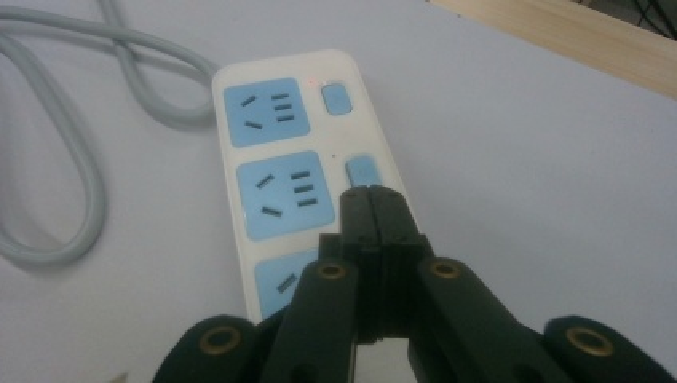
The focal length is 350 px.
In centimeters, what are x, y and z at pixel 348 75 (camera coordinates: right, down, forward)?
(0.6, -5.7, 16.8)

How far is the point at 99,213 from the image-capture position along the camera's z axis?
0.16 metres

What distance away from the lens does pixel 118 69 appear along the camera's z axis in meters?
0.20

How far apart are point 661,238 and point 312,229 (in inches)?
7.11

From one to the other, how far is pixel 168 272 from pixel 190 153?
0.197ft

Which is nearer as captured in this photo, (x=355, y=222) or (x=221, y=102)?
(x=355, y=222)

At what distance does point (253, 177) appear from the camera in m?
0.14

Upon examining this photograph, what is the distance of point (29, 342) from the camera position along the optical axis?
0.450 ft

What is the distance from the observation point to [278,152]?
0.15 metres

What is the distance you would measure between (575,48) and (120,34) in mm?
307

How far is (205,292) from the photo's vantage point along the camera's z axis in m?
0.15

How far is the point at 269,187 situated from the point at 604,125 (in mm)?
200

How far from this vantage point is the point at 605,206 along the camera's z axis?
181 millimetres

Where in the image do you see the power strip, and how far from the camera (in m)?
[278, 144], 0.148 m

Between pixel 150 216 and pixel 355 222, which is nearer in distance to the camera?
pixel 355 222

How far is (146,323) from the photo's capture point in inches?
5.61

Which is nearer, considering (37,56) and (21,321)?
(21,321)

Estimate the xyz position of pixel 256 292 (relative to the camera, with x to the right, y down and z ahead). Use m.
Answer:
(-0.029, 0.035, 0.122)
